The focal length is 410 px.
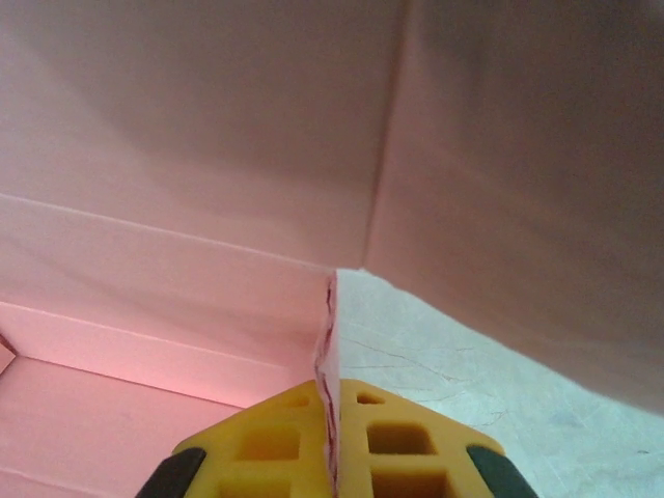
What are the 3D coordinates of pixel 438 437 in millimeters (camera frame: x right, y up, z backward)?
(18, -30, -65)

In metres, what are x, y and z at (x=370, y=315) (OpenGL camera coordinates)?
(0.021, -0.031, -0.194)

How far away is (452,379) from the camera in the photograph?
0.18 metres

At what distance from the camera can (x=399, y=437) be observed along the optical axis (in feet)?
0.23

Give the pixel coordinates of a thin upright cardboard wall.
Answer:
(330, 354)

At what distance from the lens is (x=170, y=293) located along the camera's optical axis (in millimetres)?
95

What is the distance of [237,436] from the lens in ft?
0.22

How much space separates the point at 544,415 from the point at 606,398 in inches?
1.23

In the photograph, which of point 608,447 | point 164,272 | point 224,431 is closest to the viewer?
point 224,431

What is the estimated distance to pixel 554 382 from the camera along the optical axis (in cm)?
18.6

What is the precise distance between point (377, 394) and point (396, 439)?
11 mm

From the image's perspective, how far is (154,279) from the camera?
92 millimetres

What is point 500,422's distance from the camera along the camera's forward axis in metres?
0.18

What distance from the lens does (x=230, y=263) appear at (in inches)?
3.31

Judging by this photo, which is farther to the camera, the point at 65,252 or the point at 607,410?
the point at 607,410

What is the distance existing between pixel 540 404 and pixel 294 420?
6.12 inches

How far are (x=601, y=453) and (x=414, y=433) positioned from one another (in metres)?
0.16

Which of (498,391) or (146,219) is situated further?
(498,391)
